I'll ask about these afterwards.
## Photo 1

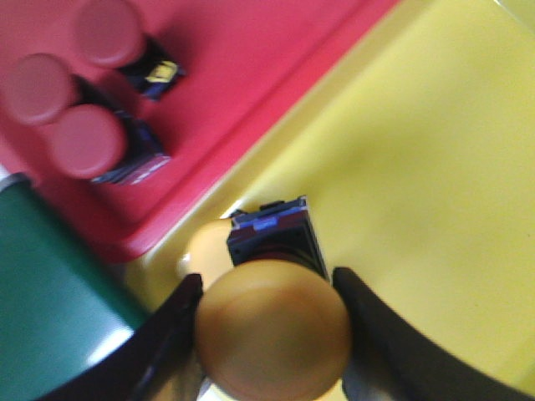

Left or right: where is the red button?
left

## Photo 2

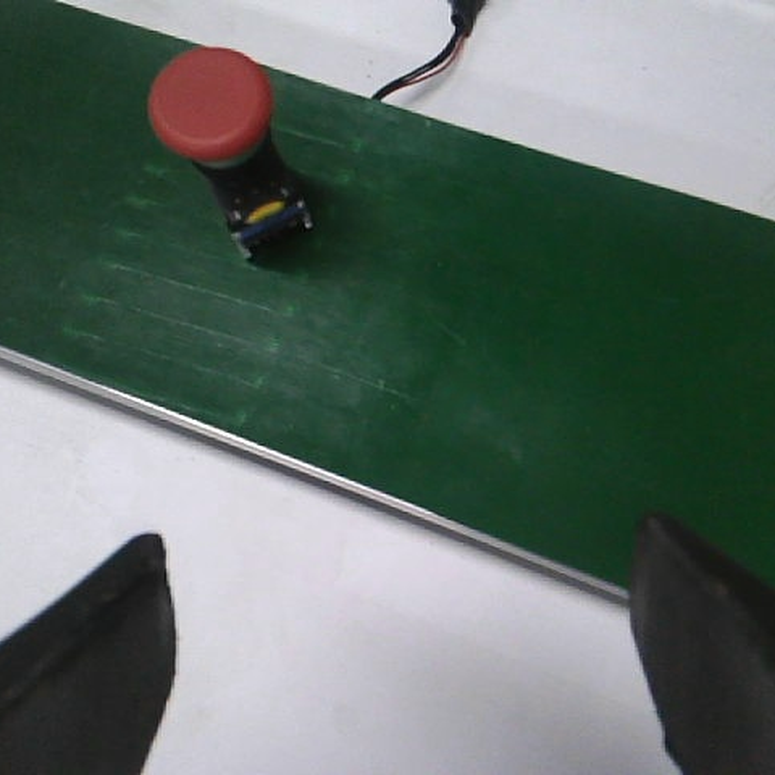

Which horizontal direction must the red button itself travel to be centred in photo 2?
right

